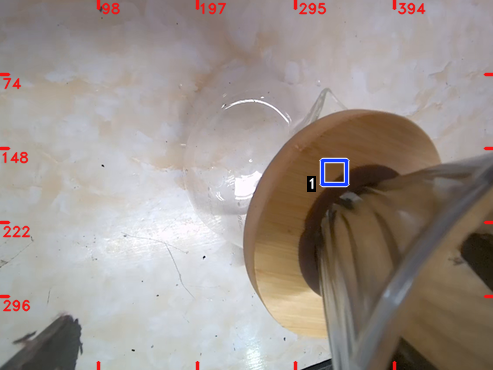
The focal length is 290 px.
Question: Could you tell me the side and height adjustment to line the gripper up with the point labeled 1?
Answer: 4.9 centimeters right, then 3.4 centimeters up

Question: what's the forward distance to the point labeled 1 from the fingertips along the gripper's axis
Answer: 4.2 centimeters

